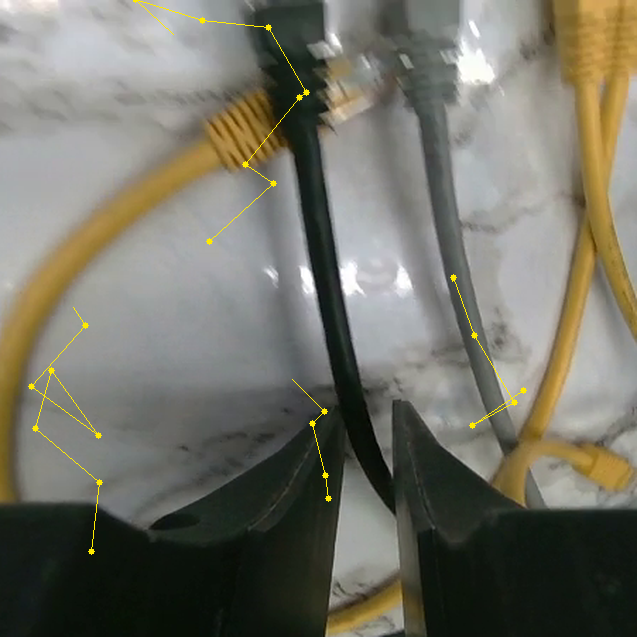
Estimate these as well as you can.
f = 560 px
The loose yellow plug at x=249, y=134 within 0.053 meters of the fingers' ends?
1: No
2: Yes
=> 1: No
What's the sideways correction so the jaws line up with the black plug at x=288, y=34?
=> 0.010 meters to the left
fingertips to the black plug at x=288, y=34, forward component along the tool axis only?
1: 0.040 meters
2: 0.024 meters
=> 2: 0.024 meters
